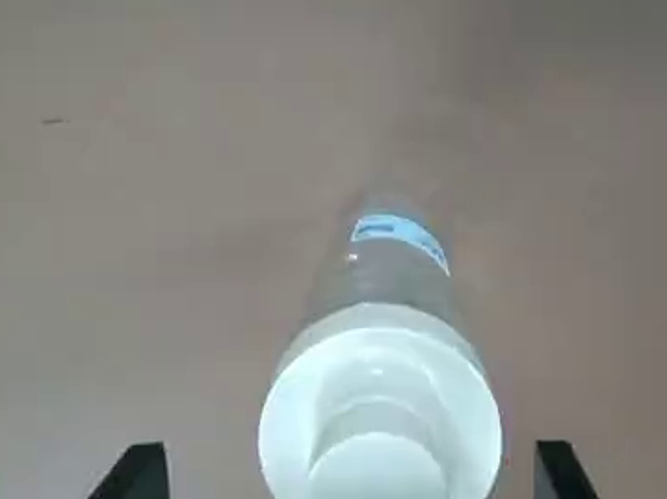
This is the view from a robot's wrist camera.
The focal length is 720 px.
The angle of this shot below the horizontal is 77°.
